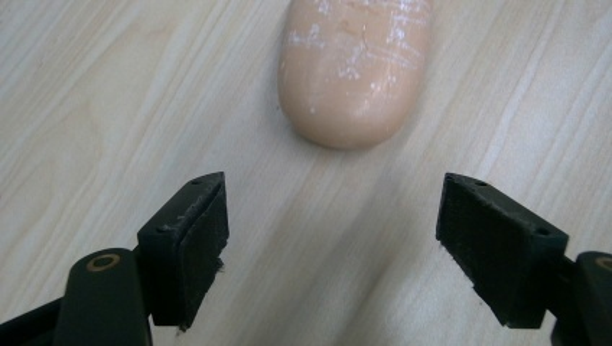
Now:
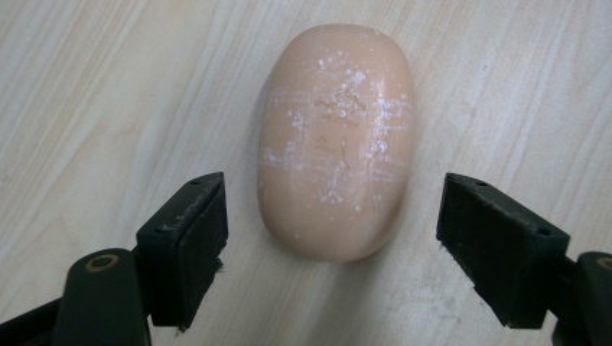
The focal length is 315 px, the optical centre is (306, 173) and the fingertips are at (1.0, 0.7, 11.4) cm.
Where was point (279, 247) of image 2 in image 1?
[294, 134]
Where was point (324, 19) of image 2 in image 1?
out of view
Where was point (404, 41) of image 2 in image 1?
out of view
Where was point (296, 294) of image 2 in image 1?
[304, 190]
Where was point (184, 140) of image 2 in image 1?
[211, 42]
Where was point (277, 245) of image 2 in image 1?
[292, 132]
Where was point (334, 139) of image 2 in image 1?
[356, 23]
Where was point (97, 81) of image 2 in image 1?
out of view
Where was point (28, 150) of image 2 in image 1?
[65, 41]
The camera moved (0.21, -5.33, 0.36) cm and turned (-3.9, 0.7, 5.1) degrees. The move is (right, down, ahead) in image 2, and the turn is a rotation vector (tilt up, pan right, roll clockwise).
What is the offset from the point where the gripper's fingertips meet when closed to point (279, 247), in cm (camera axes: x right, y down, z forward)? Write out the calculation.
Same point in image 1: (294, 134)
Lens distortion: small
Corrected for the turn = (294, 134) rotated by (3.9, -0.7, -5.1) degrees = (286, 113)
Parallax in y = 113 - 247 = -134 px
Pixels from centre = 113 - 173 = -60 px
Depth = (focal length · move down - pixels from centre · move ahead) / parallax = (315 · (-5.33) - (-60) · 0.36) / (-134) = (-1678.95 - (-21.6)) / (-134) = -1657.35 / (-134) = 12.4 cm
Right of the camera = (x - centre x) · depth / focal length = (279 - 306) · 12.4 / 315 = -1.1 cm
Down from the camera = (y - centre y) · depth / focal length = (247 - 173) · 12.4 / 315 = 2.9 cm
From the fingertips = (right, down, depth) - fingertips = (-1.1, 2.9, 12.4) - (1.0, 0.7, 11.4) = (-2.1, 2.2, 1.0) cm
Would closing now pinch that exact spot? no
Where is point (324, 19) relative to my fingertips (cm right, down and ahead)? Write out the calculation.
Same point in image 1: out of view, so can't triangulate
Depth ≈ 14.1 cm
Right of the camera = (x - centre x) · depth / focal length = (324 - 306) · 14.1 / 315 = 0.8 cm
Down from the camera = (y - centre y) · depth / focal length = (19 - 173) · 14.1 / 315 = -6.9 cm
From the fingertips = (right, down, depth) - fingertips = (0.8, -6.9, 14.1) - (1.0, 0.7, 11.4) = (-0.2, -7.6, 2.7) cm
Would closing now pinch that exact spot? no
